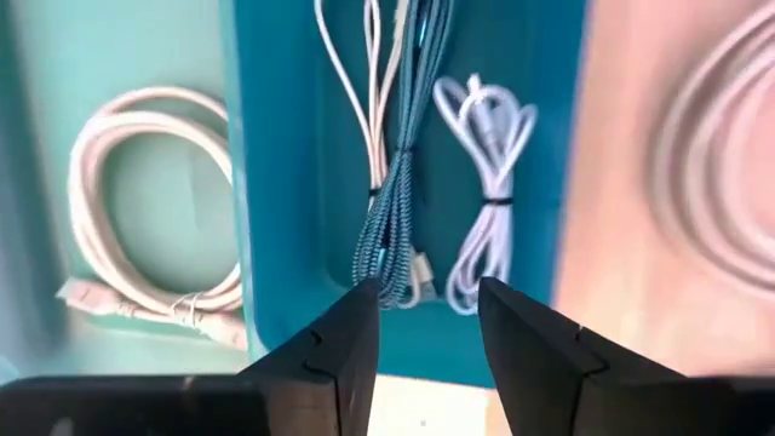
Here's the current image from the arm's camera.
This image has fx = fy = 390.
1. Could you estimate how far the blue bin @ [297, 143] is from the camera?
Approximately 0.191 m.
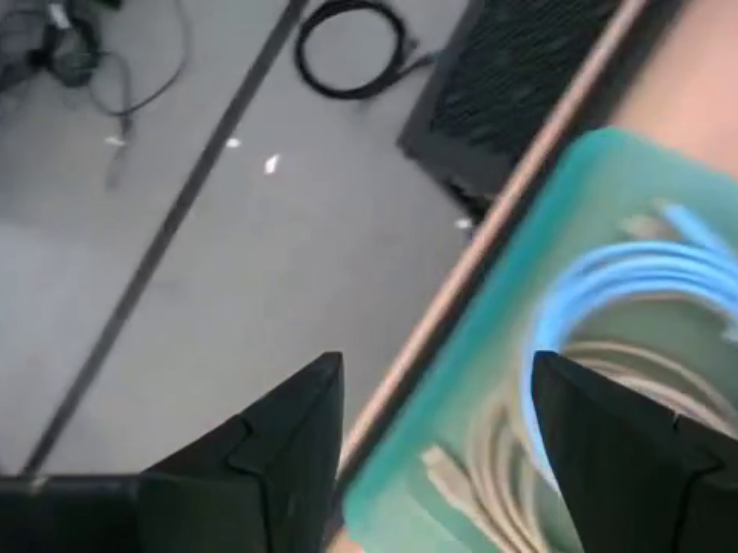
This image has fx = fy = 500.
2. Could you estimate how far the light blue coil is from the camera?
Approximately 0.250 m.
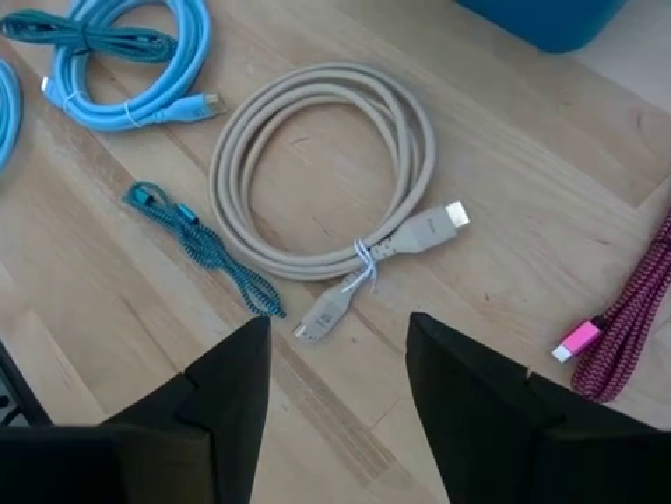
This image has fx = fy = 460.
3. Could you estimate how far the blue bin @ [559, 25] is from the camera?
Approximately 0.225 m.
